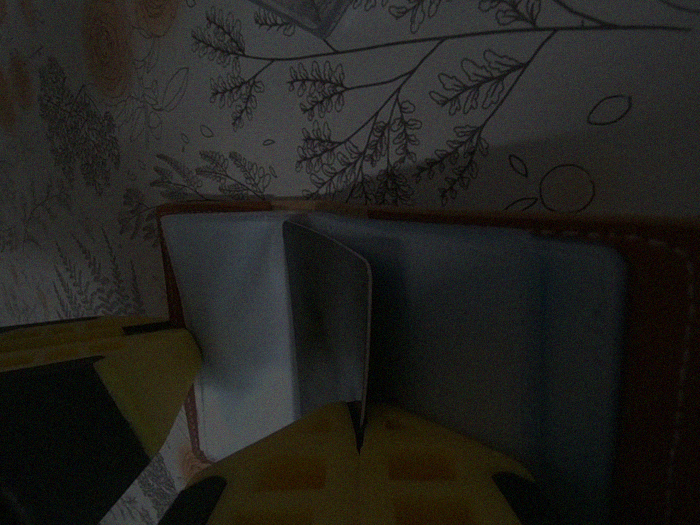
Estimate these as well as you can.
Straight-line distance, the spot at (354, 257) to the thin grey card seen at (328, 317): 0.9 inches.
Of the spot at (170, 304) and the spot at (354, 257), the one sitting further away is the spot at (170, 304).
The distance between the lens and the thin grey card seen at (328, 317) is 4.2 inches.
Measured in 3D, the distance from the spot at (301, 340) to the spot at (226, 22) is 3.6 inches.
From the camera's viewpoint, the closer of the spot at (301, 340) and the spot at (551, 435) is the spot at (551, 435).
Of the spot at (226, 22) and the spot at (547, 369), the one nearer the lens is the spot at (547, 369).
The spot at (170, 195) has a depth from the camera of 6.2 inches.
